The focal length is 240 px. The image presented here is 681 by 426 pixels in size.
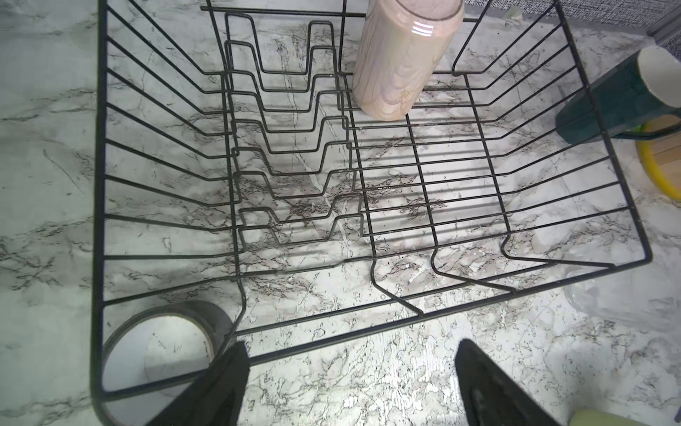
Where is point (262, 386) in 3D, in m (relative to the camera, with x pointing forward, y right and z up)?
(0.241, -0.087, -0.162)

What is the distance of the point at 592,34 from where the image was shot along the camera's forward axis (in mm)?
442

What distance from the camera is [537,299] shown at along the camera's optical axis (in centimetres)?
31.8

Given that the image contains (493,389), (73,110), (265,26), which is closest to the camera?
(493,389)

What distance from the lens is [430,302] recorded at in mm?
290

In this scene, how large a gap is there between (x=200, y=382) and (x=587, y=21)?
73.5 centimetres

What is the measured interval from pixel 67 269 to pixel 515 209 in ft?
1.725

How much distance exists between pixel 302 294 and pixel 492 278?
0.787 ft

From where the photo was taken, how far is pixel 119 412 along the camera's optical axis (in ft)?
0.601

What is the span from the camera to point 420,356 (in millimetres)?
276

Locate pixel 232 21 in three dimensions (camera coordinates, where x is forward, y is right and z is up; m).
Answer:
(0.315, -0.154, 0.243)

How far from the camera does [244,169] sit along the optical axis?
0.280 metres

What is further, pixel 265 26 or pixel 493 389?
pixel 265 26

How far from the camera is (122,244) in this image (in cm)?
24.5

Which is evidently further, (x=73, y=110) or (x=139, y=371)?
(x=73, y=110)

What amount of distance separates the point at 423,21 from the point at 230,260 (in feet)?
0.916

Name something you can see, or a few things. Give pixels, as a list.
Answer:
- dark teal mug (603, 103)

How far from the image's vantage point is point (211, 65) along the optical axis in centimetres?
29.7
